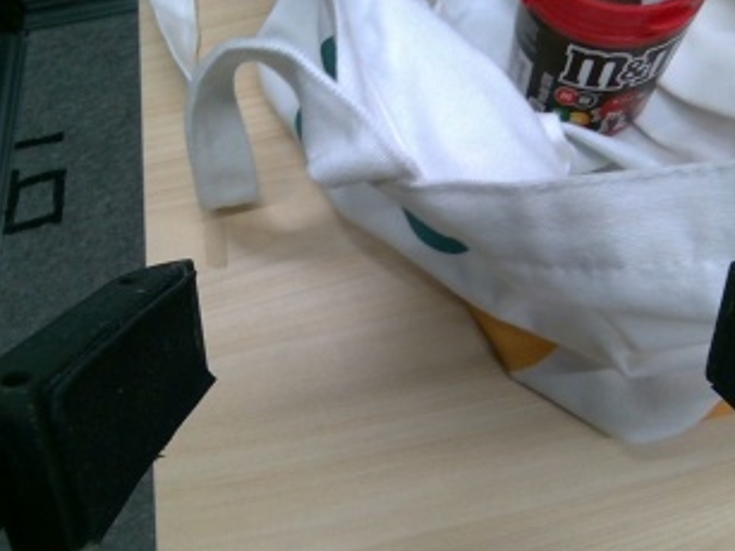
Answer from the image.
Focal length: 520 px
[INFO] camera depth of the bag at pixel <630, 243> (cm): 11.9
[INFO] estimated depth of pixel <173, 188> (cm): 25.3
[INFO] distance from camera to pixel <128, 140> (cm): 108.4
[INFO] camera range to pixel <391, 434> (cm): 19.9
[INFO] depth to pixel <372, 231> (cm): 21.2
[INFO] nearer the camera, pixel <477, 477> or pixel <503, 161>: pixel <503, 161>
[INFO] depth to pixel <482, 303> (cm): 18.2
[INFO] Euclidean pixel <128, 140>–the bag at pixel <630, 243> (cm): 113.5
